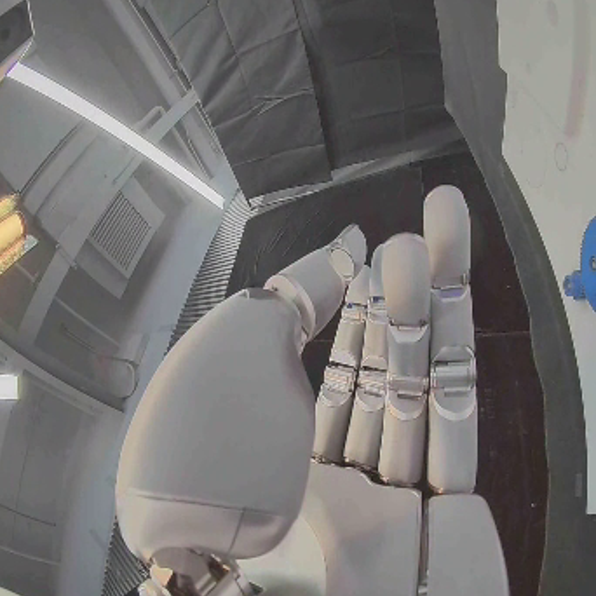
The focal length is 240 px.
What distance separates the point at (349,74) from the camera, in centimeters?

It's about 97.3 centimeters away.

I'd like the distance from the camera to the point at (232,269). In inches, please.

That's 51.2 inches.

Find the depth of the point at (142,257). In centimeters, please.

The point at (142,257) sits about 171.0 centimeters away.

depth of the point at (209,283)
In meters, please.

I'd estimate 1.345 meters.

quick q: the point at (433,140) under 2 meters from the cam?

Yes

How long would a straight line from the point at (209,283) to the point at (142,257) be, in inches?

34.3 inches or so.

